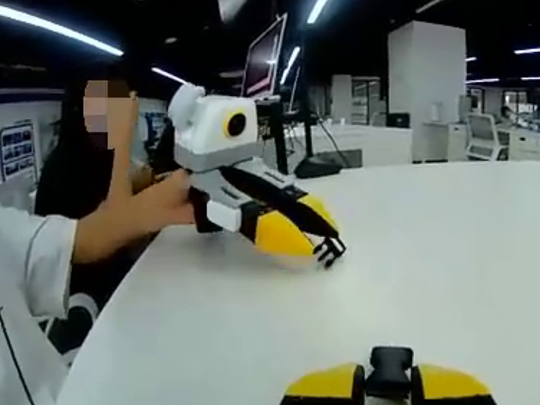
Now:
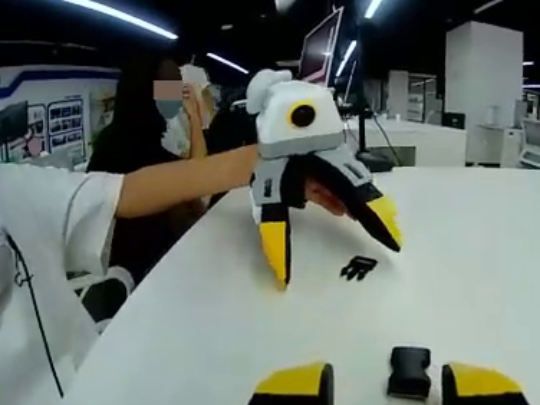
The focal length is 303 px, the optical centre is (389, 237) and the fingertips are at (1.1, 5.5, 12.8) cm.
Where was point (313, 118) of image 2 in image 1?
[244, 127]
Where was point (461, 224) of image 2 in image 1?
[412, 220]
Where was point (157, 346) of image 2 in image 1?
[132, 366]
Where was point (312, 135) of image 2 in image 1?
[240, 144]
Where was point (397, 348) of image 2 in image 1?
[376, 348]
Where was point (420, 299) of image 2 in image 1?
[375, 296]
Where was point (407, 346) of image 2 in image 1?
[386, 346]
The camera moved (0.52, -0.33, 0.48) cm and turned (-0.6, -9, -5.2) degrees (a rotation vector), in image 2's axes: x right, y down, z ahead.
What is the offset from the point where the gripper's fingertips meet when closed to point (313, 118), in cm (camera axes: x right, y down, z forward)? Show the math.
Match in image 1: (244, 127)
Lens distortion: too large to triangulate
Estimated depth ~ 25.8 cm
Right of the camera ~ -7.0 cm
Down from the camera ~ -11.0 cm
Offset = (right, down, depth) - fingertips = (-7.0, -11.0, 25.8) - (1.1, 5.5, 12.8) = (-8.1, -16.5, 13.0) cm
Between the fingers? no
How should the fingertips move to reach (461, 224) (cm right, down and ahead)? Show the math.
Match in image 1: (412, 220)
Lens distortion: small
Corrected for the turn = (412, 220) rotated by (0.6, 9, 5.2) degrees = (462, 221)
Parallax in y = 221 - 224 = -3 px, too small to triangulate
Estimated depth ~ 33.5 cm
Right of the camera ~ 8.2 cm
Down from the camera ~ -1.4 cm
Offset = (right, down, depth) - fingertips = (8.2, -1.4, 33.5) - (1.1, 5.5, 12.8) = (7.1, -6.9, 20.7) cm
Between the fingers? no
